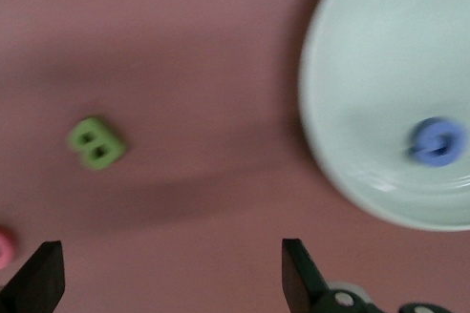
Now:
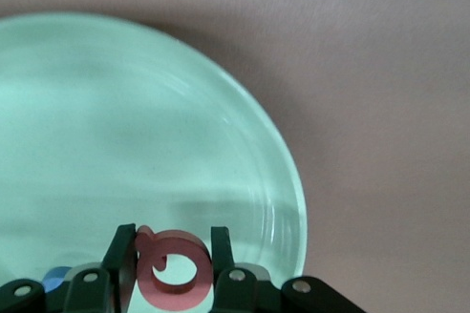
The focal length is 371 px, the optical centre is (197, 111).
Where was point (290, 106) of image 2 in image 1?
out of view
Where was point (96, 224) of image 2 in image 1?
[462, 68]
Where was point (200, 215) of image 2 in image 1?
out of view
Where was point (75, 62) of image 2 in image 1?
out of view
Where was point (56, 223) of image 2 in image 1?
[428, 76]
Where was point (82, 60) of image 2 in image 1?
out of view
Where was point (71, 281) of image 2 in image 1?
on the gripper
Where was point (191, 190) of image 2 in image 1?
out of view
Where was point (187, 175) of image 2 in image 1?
out of view
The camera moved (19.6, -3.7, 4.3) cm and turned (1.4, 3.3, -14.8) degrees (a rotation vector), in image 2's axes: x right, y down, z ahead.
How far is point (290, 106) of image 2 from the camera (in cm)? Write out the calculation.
Match in image 1: out of view, so can't triangulate
Depth by eye ≈ 17.0 cm
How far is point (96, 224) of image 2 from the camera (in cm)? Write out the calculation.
Match in image 1: (462, 68)
Lens distortion: small
With the camera's turn undone = (462, 68) rotated by (-1.4, -3.3, 14.8) degrees = (432, 142)
Shift in x = 432 - 96 = 336 px
Pixels from centre = 432 - 197 = 235 px
Depth = (focal length * move right - pixels from centre * move ahead) / shift = (371 * 19.6 - 235 * 4.3) / 336 = (7271.6 - 1010.5) / 336 = 6261.1 / 336 = 18.6 cm
